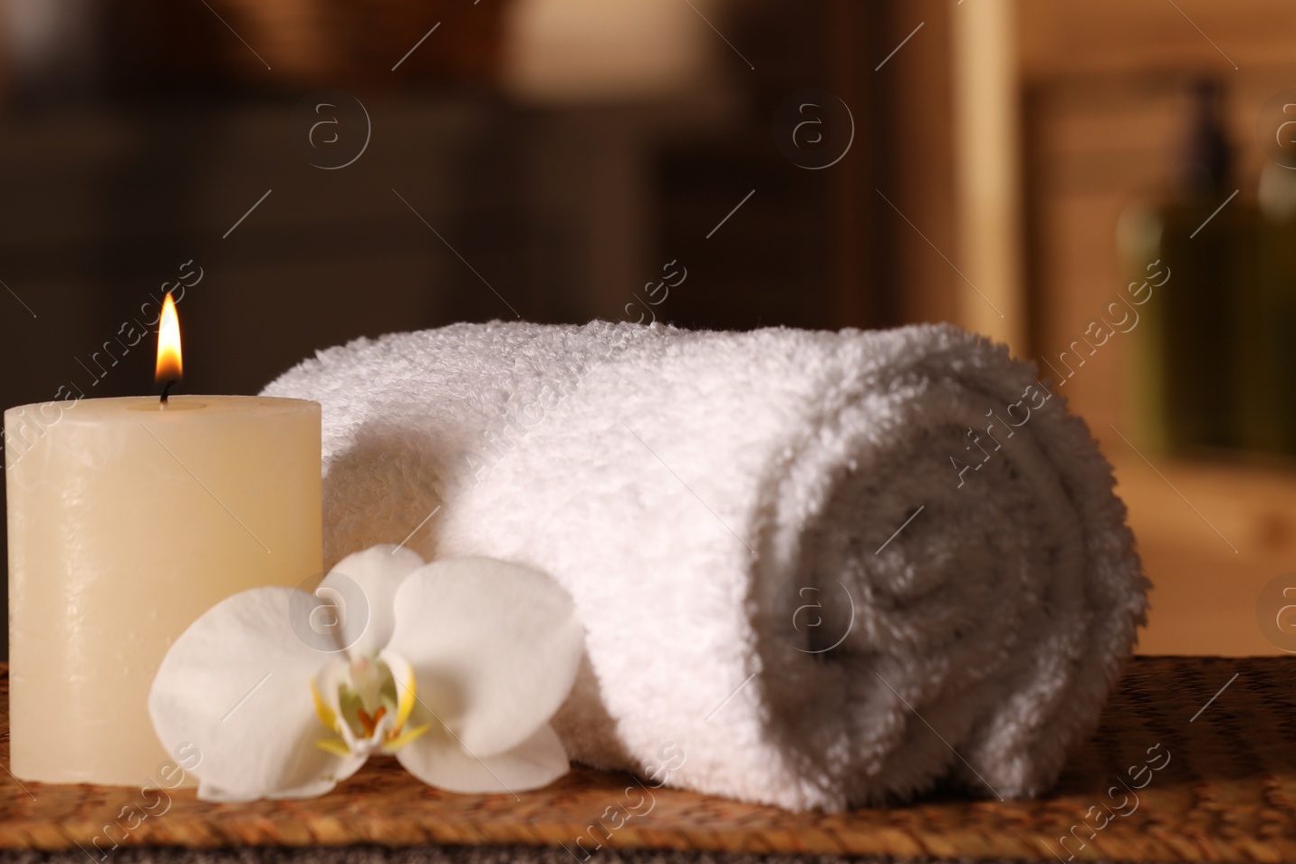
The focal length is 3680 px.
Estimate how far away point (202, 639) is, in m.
0.818
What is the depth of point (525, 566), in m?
0.831
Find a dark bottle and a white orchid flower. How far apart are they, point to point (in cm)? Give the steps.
Dark bottle: at (1195, 294), depth ≈ 197.9 cm
White orchid flower: at (376, 678), depth ≈ 82.5 cm
Offset across the image ≈ 38.2 cm
Depth offset = 197.9 - 82.5 = 115.4 cm
Total distance = √(offset across the image² + depth offset²) = √(38.2² + 115.4²) = 121.6 cm
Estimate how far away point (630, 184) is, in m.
2.059
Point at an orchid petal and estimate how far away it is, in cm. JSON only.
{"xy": [247, 700], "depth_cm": 80.8}
